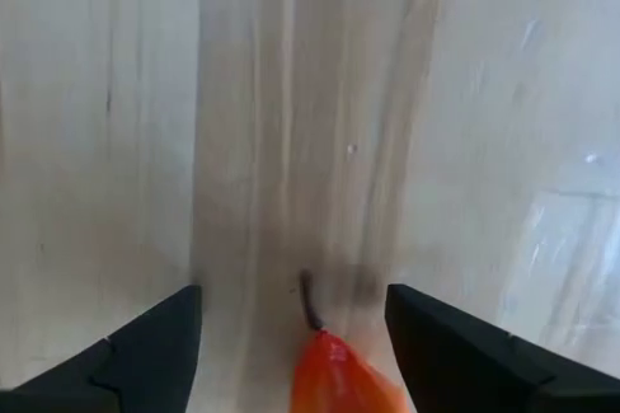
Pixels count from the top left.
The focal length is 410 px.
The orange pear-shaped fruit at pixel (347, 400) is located 3 cm from the end effector's fingertips.
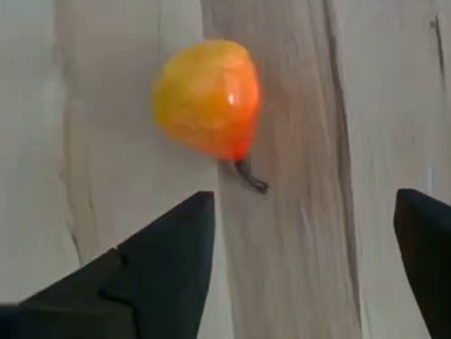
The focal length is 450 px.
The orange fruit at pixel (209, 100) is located 4 cm from the end effector's fingertips.
